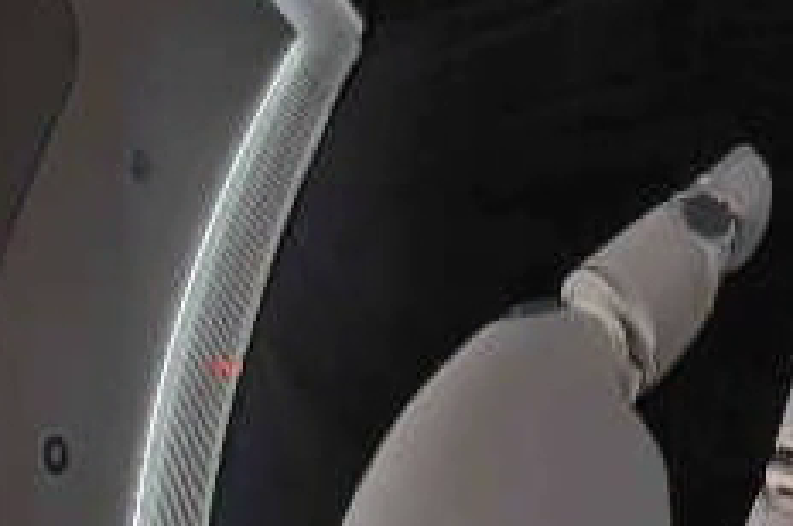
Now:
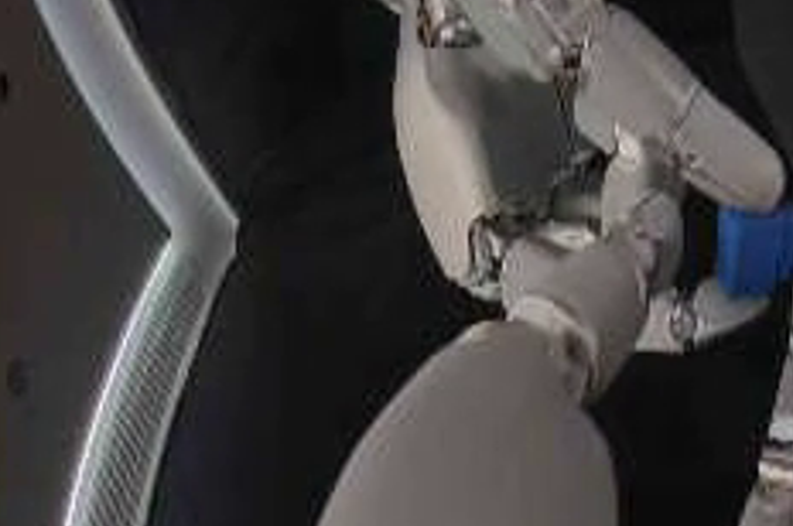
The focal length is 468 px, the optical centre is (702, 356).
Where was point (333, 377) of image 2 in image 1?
[452, 159]
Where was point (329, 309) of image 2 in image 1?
[451, 99]
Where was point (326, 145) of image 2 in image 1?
out of view
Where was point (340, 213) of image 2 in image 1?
[463, 13]
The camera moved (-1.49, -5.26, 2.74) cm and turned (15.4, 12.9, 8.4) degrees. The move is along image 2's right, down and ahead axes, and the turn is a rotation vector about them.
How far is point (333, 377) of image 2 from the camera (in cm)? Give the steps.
Same point in image 1: (452, 159)
Lens distortion: too large to triangulate
Depth: about 80.8 cm
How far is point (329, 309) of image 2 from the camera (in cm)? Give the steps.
Same point in image 1: (451, 99)
Lens distortion: too large to triangulate
Depth: about 89.7 cm
